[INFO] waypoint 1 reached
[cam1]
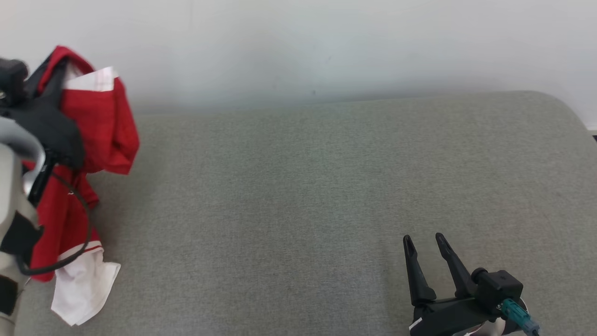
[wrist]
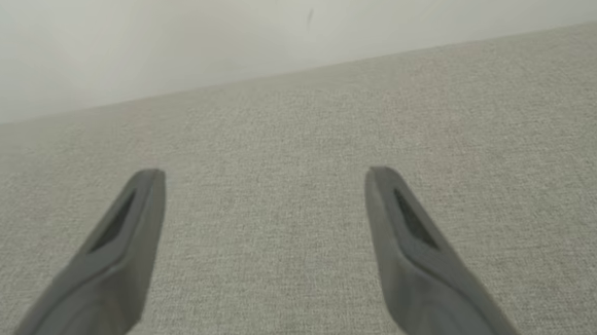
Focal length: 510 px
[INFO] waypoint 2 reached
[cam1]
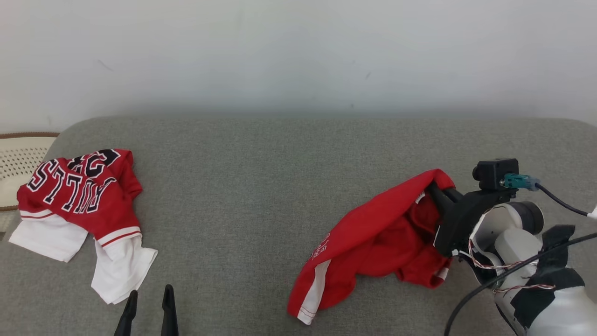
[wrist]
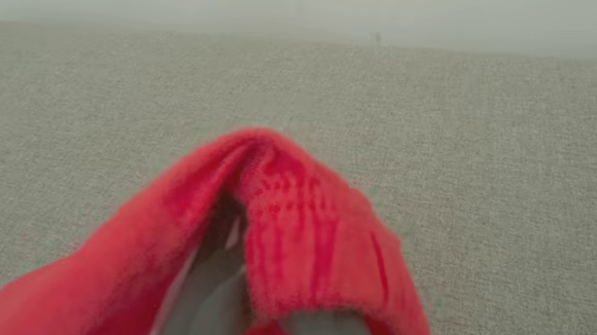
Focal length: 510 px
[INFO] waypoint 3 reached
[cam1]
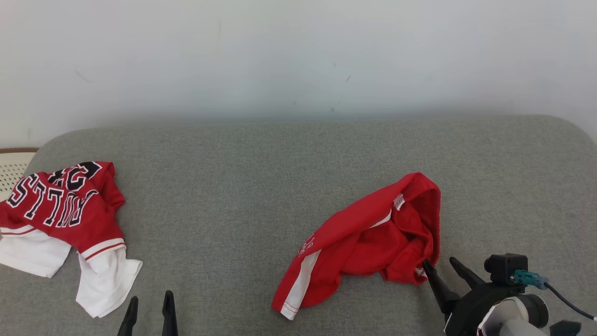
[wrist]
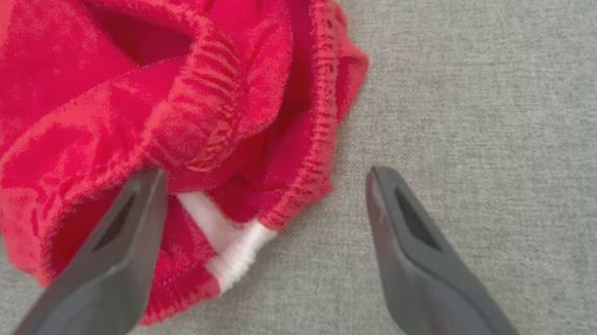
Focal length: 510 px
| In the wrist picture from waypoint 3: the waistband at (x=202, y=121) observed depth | 110 mm |
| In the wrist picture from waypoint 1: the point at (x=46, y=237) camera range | 278 mm |
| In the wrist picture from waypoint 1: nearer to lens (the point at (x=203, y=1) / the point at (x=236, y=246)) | the point at (x=236, y=246) |
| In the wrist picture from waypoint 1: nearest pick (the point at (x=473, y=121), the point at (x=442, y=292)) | the point at (x=442, y=292) |
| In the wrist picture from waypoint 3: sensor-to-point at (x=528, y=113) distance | 144 mm |
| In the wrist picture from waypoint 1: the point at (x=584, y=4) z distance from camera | 513 mm |
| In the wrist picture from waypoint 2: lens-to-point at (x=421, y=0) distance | 461 mm |
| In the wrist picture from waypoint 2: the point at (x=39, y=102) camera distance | 340 mm |
